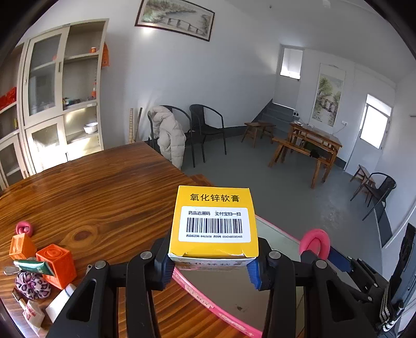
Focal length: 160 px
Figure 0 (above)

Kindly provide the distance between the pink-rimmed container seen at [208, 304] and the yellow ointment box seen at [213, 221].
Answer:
6.5 inches
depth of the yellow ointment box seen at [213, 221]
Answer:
3.2 inches
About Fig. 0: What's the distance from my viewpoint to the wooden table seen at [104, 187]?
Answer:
14.9 inches
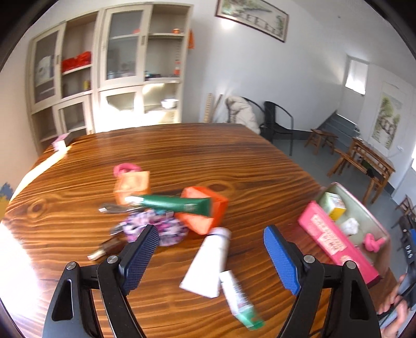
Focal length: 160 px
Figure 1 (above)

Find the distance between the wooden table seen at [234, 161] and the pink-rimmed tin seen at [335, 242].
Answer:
13.0 inches
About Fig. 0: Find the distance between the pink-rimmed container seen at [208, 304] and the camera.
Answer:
6.6 inches
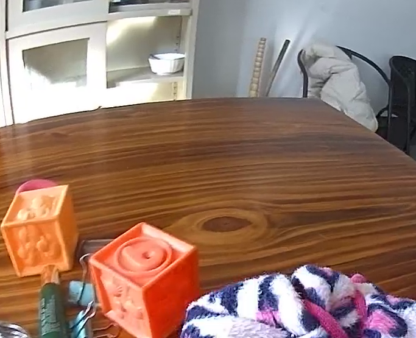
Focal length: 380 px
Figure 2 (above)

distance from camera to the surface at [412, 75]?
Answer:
87.2 inches
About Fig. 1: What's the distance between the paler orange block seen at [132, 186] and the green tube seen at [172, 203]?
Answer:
3.4 inches
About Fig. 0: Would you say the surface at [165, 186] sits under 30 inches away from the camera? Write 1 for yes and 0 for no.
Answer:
1
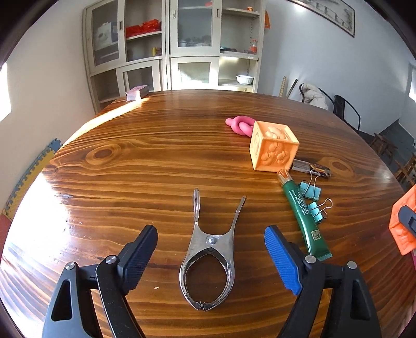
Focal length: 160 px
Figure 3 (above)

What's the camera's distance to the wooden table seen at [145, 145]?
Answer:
10.0 inches
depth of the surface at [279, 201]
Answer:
7.0 inches
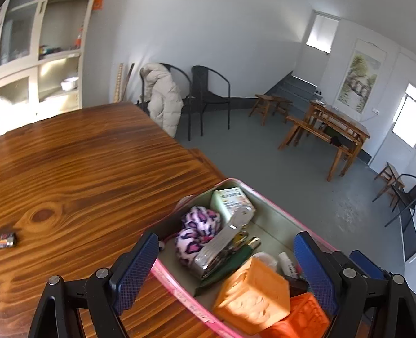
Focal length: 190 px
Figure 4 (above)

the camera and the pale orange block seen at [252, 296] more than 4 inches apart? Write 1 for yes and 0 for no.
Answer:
1
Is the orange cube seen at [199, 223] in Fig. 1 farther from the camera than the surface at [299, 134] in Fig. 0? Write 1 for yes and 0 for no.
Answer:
0
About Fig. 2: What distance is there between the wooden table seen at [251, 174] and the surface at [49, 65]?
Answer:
53.0 inches
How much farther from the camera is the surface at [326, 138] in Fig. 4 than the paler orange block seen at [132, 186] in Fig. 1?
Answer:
68.4 inches
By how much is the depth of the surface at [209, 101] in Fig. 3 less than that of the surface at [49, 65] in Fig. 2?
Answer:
41.1 inches
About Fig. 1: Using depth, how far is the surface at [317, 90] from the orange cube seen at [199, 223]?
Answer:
143.5 inches
